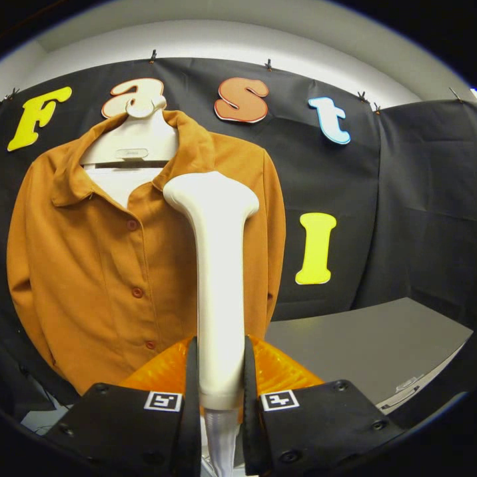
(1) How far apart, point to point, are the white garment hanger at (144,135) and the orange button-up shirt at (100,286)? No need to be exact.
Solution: 0.25 m
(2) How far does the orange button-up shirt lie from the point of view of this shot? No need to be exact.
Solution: 0.25 m
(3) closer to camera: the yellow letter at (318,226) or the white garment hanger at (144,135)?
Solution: the white garment hanger
